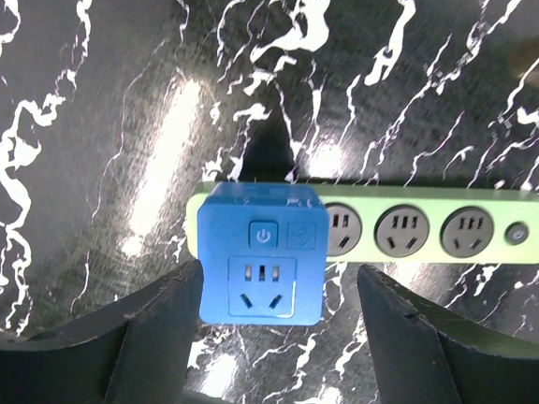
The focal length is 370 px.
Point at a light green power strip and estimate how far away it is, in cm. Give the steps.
Pixel: (507, 207)
Edge pixels: (435, 261), (437, 188)
Size in pixels = sqrt((437 - 435)**2 + (261 - 188)**2) = 73 px
True size ~ 5.0 cm
Distance from the camera = focal length * true size / size in pixels = 370 * 5.0 / 73 = 25.3 cm
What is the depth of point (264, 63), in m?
0.22
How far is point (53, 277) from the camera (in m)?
0.26
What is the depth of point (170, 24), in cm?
21.4
